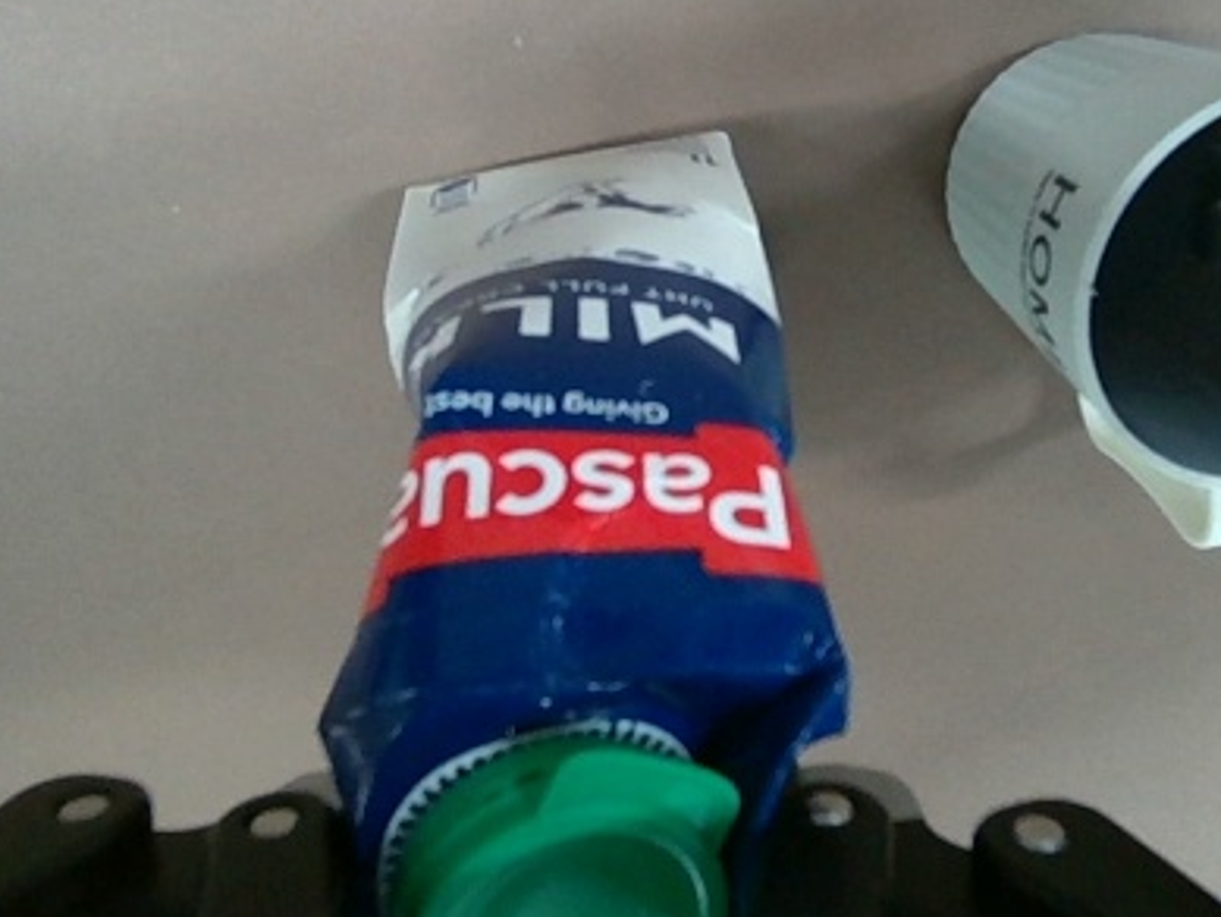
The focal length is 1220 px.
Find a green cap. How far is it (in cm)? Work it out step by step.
Pixel: (569, 893)
Edge pixels: (384, 888), (726, 888)
Size in the image = 726 - 384 = 342 px
Real size ~ 3.0 cm
Depth = focal length * real size / size in the image = 1220 * 3.0 / 342 = 10.7 cm
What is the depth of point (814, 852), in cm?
11.1
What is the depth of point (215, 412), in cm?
31.3
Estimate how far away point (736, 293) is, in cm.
18.1
